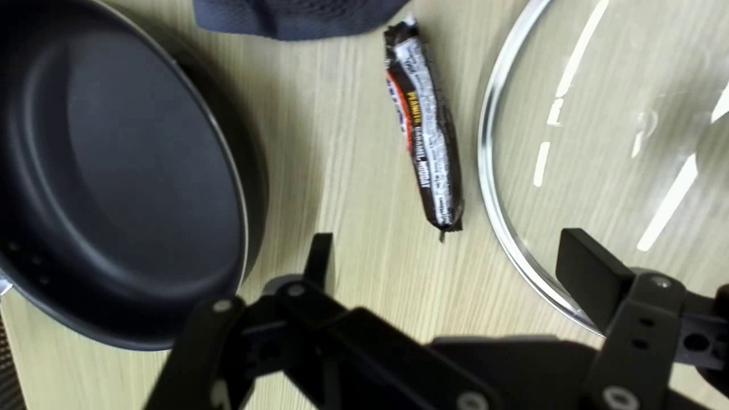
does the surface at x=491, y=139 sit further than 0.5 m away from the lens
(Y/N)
N.
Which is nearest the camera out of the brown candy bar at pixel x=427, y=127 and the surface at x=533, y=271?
The brown candy bar at pixel x=427, y=127.
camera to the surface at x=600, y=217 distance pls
~27.0 cm.
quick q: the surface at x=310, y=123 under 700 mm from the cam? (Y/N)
Y.
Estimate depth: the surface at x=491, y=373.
~8.8 cm.
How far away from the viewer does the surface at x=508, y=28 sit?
~24.6 cm.
